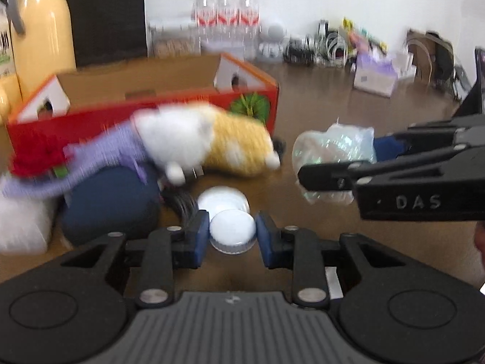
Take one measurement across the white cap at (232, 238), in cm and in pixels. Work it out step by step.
Real size ≈ 2.3 cm
Opposite edges: (232, 209), (232, 254)
Apparent size = 254 - 209 = 45 px
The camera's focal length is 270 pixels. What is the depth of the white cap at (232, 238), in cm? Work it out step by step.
Distance from the camera = focal length * real size / apparent size = 270 * 2.3 / 45 = 13.8 cm
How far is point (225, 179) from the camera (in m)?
0.268
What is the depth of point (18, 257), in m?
0.160
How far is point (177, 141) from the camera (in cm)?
18.6
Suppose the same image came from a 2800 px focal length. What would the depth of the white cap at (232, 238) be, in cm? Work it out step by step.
Distance from the camera = focal length * real size / apparent size = 2800 * 2.3 / 45 = 143.1 cm
